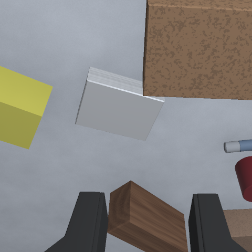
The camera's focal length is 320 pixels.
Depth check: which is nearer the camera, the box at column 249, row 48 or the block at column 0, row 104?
the box
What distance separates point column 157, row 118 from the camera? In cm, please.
about 28.7 cm
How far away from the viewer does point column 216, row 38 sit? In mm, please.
about 196 mm
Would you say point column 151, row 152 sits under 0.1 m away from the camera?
no
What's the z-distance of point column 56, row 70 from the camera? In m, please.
about 0.257 m
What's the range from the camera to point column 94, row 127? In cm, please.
about 27.0 cm
